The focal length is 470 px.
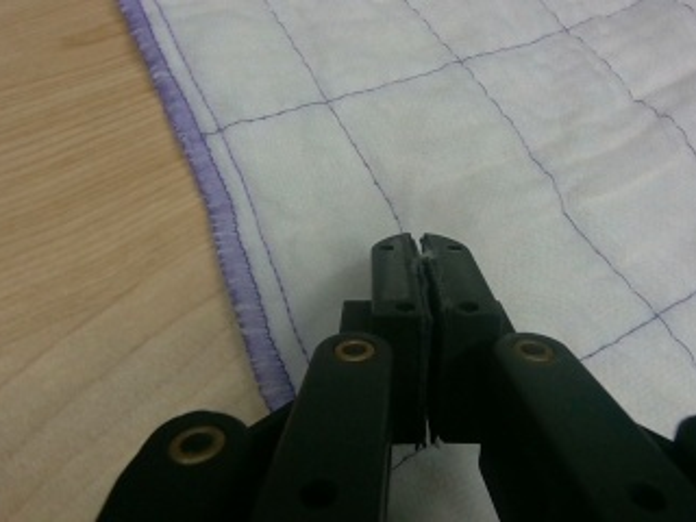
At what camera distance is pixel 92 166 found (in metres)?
0.132

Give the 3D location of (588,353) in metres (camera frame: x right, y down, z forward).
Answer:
(0.056, 0.022, 0.107)

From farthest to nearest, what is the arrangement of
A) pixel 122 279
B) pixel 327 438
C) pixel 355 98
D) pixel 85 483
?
pixel 355 98, pixel 122 279, pixel 85 483, pixel 327 438

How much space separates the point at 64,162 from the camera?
0.436 feet

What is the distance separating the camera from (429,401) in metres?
0.083

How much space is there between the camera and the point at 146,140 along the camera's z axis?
5.38 inches

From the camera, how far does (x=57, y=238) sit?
0.122m

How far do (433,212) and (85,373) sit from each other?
0.091 m

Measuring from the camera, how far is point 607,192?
12.9 centimetres

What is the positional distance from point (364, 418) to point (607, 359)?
7.6 centimetres

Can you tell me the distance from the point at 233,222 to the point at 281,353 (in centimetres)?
3.8

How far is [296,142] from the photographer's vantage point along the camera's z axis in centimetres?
13.7

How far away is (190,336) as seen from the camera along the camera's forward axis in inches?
4.31

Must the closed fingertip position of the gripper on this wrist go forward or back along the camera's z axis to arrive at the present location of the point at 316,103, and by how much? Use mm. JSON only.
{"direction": "forward", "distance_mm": 31}

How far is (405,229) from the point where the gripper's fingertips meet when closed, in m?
0.018

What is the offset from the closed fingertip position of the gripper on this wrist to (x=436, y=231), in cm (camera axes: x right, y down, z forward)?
(0.8, -1.5, 1.0)

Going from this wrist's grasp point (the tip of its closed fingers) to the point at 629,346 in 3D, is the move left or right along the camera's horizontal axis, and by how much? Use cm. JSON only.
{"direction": "right", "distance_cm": 5.1}

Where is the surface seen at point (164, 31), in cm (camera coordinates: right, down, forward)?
(-6.1, -7.6, 15.9)

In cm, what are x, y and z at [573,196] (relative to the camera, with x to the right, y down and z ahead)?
(6.3, -1.8, 12.9)

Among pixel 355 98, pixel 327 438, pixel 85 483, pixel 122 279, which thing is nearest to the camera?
pixel 327 438

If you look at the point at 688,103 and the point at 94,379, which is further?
the point at 688,103

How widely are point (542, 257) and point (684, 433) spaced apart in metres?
0.067

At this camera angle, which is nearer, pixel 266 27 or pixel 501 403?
pixel 501 403

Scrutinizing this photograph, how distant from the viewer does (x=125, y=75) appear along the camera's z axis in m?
0.149

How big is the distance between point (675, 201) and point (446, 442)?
101mm

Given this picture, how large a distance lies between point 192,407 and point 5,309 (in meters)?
0.051

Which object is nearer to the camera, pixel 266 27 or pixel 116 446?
pixel 116 446
